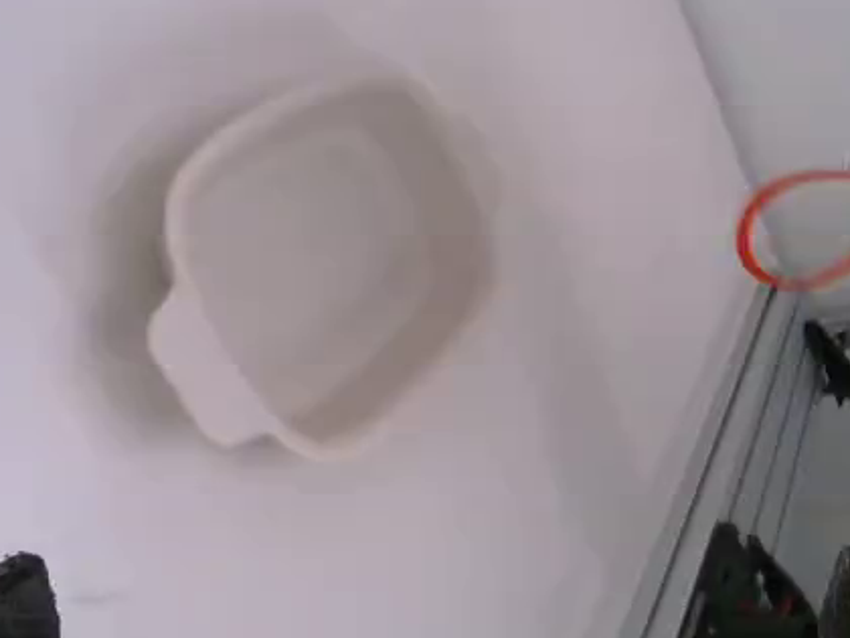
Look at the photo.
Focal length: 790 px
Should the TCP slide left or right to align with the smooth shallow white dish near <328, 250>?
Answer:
left
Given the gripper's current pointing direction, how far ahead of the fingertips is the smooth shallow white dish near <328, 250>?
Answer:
11.6 in
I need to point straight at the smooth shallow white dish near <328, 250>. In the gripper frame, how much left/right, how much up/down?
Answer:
left 2.2 in; down 2.9 in
